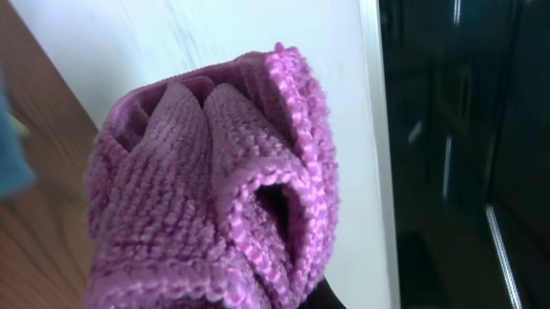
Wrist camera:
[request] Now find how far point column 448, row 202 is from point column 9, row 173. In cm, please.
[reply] 240.9
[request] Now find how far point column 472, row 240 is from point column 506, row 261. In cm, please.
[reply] 23.4
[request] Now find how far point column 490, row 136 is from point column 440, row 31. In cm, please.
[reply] 79.8
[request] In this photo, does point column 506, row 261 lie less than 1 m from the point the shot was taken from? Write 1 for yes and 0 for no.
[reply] 0
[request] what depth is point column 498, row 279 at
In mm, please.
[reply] 2151
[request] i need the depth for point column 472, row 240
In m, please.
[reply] 2.129
